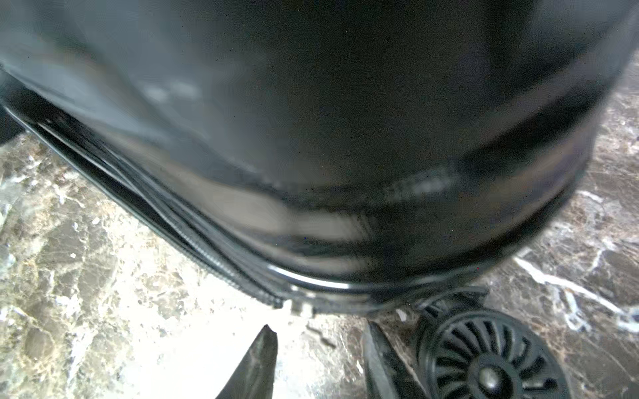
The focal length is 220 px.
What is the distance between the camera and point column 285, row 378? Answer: I'd say 14.2 cm.
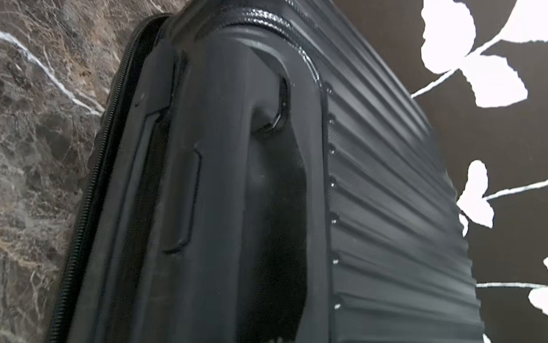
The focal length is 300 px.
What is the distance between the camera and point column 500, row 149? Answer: I'd say 43.7 cm.
